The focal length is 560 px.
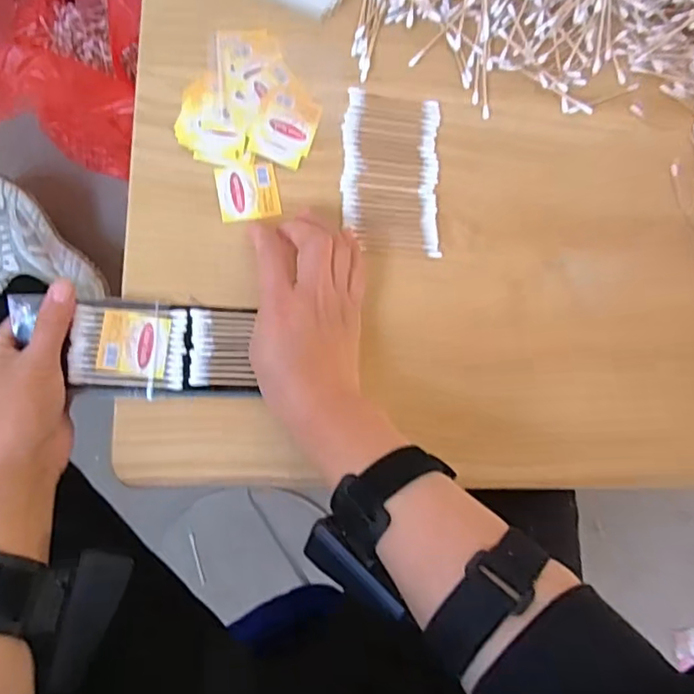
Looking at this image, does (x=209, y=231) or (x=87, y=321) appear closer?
(x=87, y=321)

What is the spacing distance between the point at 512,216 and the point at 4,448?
15.28 inches

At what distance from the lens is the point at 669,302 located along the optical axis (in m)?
0.498

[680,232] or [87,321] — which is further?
[680,232]

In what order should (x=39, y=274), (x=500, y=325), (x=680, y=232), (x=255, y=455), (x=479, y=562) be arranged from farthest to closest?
(x=39, y=274)
(x=680, y=232)
(x=500, y=325)
(x=255, y=455)
(x=479, y=562)

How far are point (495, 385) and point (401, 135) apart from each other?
200mm

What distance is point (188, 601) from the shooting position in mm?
425

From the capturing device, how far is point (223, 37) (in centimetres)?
38.7

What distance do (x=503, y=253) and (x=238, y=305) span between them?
0.680 feet

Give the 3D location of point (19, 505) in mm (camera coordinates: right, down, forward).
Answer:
(-178, 86, 288)

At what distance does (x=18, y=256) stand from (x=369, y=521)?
656 millimetres

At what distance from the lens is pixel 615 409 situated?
485 mm

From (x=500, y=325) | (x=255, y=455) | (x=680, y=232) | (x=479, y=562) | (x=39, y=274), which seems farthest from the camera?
(x=39, y=274)

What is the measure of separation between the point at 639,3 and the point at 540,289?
257 mm

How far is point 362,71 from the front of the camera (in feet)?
1.384

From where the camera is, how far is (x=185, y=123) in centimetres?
37.5

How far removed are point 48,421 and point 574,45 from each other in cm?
49.0

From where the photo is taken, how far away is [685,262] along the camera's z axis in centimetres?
50.4

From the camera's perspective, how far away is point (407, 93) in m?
0.431

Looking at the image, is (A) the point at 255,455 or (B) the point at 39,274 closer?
(A) the point at 255,455

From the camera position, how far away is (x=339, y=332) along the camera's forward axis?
36.2 centimetres

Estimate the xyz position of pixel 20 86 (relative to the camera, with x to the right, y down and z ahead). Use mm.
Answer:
(-434, -349, 671)

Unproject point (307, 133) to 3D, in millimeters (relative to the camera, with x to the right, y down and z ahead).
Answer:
(-30, -158, 405)
